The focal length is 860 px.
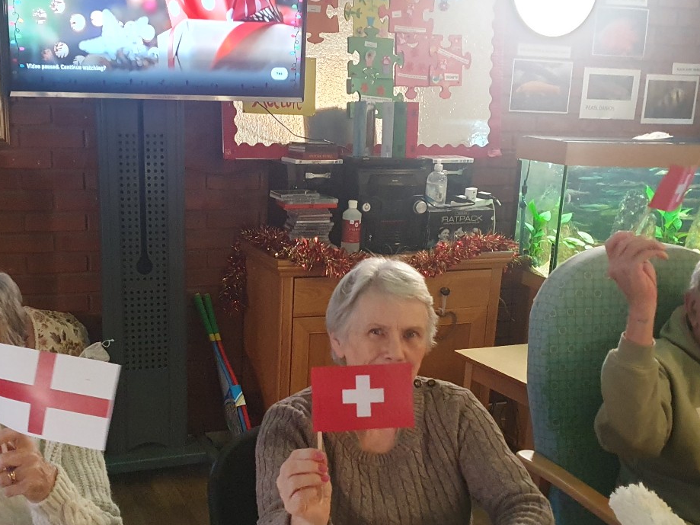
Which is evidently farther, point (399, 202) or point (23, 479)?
point (399, 202)

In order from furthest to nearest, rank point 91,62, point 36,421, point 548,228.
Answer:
point 548,228, point 91,62, point 36,421

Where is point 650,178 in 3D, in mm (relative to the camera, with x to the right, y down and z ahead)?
(1256, -345, 3743)

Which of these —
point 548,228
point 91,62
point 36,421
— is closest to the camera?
point 36,421

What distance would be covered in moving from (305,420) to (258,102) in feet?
7.21

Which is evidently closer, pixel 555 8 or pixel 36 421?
pixel 36 421

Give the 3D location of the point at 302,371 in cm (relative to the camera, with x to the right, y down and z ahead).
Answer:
(-18, 41, 326)

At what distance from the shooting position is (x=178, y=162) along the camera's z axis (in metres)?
3.26

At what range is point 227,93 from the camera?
3269 millimetres

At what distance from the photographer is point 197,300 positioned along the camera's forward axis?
356 centimetres

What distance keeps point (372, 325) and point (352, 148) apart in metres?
2.21

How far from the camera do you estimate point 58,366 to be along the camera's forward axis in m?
1.06

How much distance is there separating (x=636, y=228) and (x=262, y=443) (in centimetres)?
274

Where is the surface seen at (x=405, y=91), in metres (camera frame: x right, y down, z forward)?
(0.23, -0.73, 3.81)

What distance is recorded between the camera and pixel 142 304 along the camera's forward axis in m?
3.30

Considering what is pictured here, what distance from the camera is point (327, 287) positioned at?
325 centimetres

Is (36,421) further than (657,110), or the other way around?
(657,110)

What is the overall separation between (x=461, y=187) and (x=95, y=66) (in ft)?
5.16

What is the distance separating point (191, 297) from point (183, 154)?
65 cm

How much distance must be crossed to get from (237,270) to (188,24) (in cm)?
99

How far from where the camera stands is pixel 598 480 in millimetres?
1975

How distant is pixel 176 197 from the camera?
10.7 feet

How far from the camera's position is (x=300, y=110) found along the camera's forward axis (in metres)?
3.59
